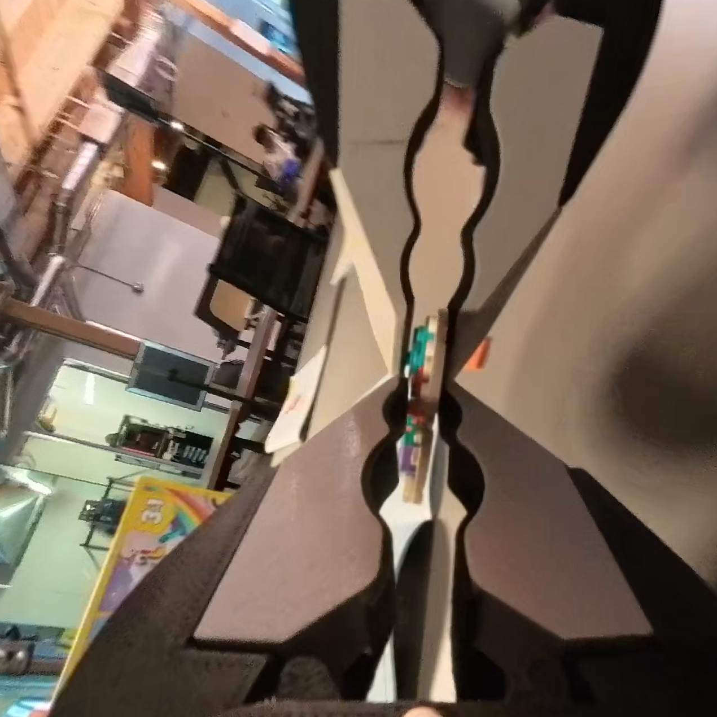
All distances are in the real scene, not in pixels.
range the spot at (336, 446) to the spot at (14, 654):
71.9 cm
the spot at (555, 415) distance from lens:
16.7 cm
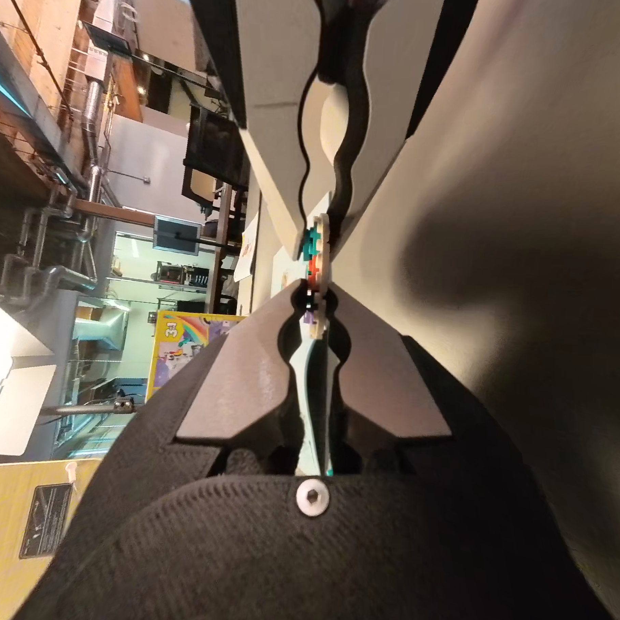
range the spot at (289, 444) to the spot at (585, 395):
18.5 cm
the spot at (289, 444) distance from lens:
21.4 cm
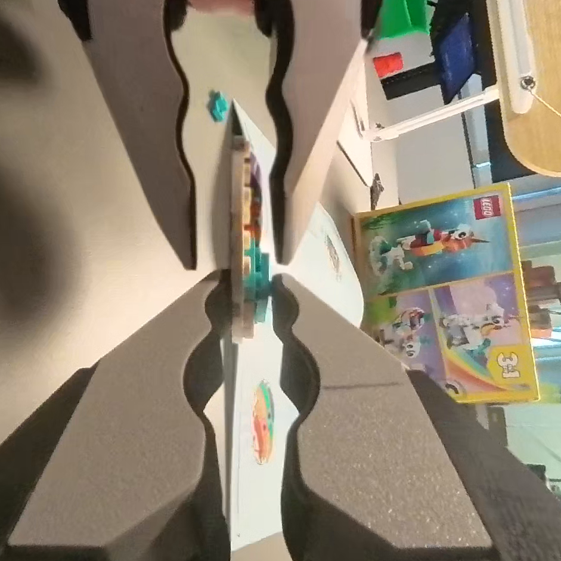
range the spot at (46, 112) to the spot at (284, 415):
20.0 cm
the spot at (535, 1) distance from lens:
47.6 cm
